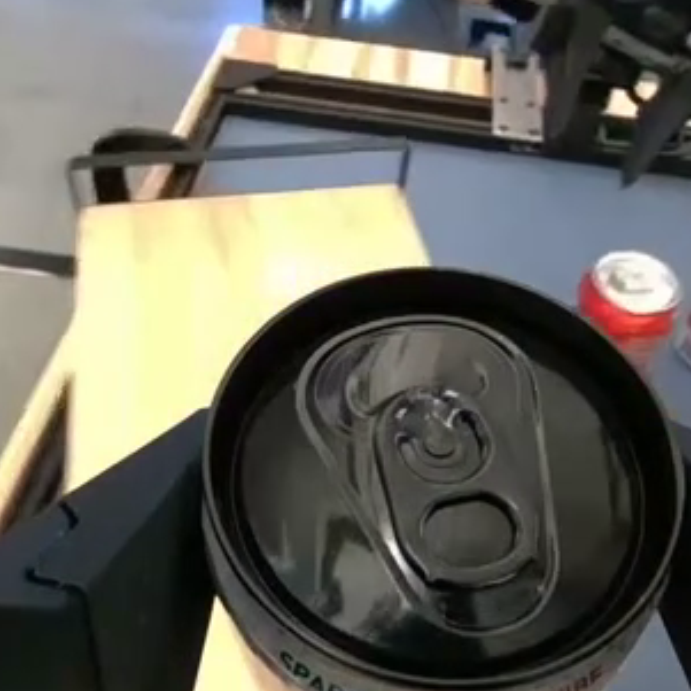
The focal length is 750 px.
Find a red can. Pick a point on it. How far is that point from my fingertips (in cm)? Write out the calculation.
Where the fingertips would meet: pixel (426, 445), depth ≈ 11.0 cm
Red can: pixel (630, 297), depth ≈ 47.1 cm
Ahead = object depth - fingertip depth = 47.1 - 11.0 = 36.1 cm
Right of the fingertips ≈ 16.3 cm
Down from the fingertips ≈ -3.0 cm
Straight-line distance = √(ahead² + right² + down²) = √(36.1² + 16.3² + (-3.0)²) = 39.7 cm
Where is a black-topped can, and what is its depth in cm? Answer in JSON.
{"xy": [446, 469], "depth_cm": 8.9}
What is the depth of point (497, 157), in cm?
78.6
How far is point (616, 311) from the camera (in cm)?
47.0
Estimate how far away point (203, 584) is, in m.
0.09
